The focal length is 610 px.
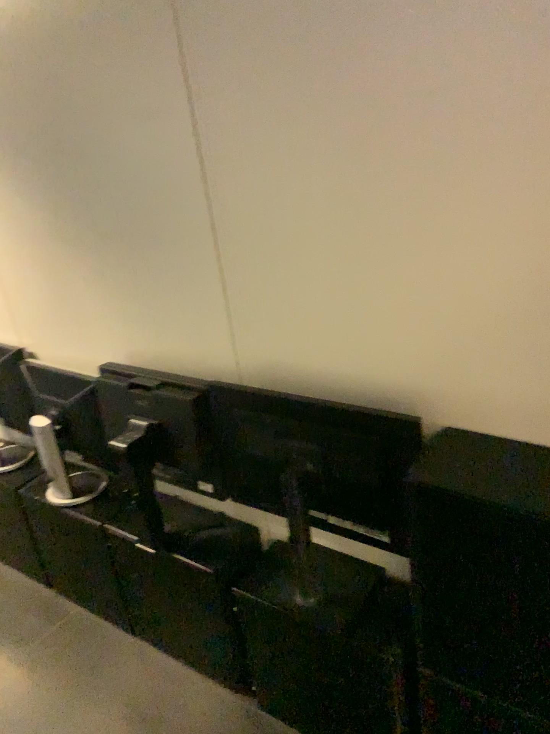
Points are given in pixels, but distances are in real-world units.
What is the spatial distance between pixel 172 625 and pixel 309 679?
1.86 feet

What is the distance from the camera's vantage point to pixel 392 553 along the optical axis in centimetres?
153

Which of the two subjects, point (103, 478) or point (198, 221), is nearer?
point (198, 221)

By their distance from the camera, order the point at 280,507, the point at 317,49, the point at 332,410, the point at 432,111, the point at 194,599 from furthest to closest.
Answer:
the point at 194,599
the point at 280,507
the point at 332,410
the point at 317,49
the point at 432,111

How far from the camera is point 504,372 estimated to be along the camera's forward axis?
3.76ft

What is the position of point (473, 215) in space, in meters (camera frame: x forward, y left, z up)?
(1.06, -0.35, 0.25)

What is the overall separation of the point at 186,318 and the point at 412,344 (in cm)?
64

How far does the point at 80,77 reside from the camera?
1497 mm

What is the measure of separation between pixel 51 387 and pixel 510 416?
145cm

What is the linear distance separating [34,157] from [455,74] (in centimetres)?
123

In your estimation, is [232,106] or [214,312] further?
[214,312]

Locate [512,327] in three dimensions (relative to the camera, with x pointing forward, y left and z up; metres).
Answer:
(1.10, -0.43, 0.06)

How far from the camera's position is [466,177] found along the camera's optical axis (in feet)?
3.43

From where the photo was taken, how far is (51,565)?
234cm

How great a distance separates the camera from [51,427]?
200cm

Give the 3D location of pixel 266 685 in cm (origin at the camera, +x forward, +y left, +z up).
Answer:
(173, 2, -93)

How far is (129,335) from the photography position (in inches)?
70.8

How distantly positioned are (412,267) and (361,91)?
1.08ft

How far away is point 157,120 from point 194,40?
8.1 inches

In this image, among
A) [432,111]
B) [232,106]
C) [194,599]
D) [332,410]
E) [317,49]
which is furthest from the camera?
[194,599]

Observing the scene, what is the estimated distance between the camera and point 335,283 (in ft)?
4.24

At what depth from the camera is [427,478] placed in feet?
3.95

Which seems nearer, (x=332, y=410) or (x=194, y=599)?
(x=332, y=410)
